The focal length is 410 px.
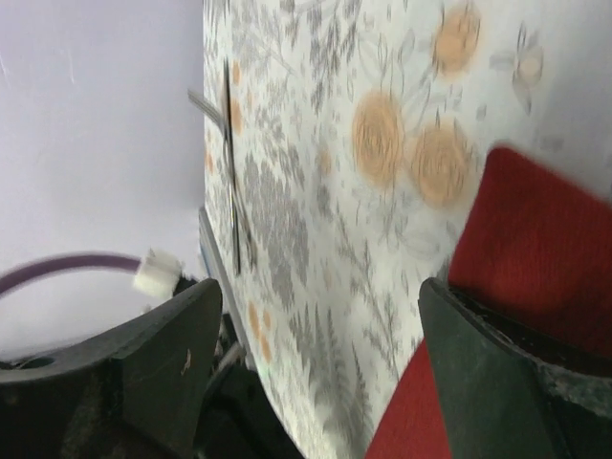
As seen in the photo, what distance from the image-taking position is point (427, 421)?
0.154 meters

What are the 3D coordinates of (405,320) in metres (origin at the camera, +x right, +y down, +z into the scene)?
(0.041, 0.038, 0.169)

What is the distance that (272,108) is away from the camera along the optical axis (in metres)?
0.290

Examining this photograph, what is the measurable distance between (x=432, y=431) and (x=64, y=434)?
13.1cm

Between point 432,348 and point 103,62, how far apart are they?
526mm

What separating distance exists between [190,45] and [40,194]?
0.294 meters

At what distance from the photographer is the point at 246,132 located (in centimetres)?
35.9

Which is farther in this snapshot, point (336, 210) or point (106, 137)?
point (106, 137)

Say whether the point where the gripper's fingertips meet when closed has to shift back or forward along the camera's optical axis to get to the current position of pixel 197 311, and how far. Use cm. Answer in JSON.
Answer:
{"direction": "back", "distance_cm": 2.8}

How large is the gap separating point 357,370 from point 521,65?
167mm

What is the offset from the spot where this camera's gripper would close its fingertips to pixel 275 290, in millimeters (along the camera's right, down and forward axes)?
(-30, 30, 192)

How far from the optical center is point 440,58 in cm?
13.1

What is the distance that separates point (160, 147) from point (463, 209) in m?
0.553

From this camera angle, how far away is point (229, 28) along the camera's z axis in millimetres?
366

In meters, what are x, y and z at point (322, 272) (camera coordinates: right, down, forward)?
(0.010, 0.025, 0.244)

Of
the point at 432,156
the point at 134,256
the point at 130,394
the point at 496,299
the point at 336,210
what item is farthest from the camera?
the point at 134,256

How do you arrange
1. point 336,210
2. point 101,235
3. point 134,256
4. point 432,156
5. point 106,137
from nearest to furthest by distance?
point 432,156
point 336,210
point 106,137
point 101,235
point 134,256

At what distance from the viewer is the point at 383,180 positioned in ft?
0.560

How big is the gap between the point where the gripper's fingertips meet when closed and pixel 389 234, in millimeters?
42

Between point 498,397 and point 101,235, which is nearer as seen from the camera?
point 498,397

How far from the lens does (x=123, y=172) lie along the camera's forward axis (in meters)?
0.609

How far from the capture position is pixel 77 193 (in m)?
0.605

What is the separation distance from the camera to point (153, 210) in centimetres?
67.5

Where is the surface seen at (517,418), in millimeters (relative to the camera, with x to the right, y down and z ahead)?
(39, 34, 73)

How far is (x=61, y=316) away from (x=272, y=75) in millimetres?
666

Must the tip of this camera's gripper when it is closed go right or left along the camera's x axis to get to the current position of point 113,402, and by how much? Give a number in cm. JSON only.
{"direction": "left", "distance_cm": 4.0}
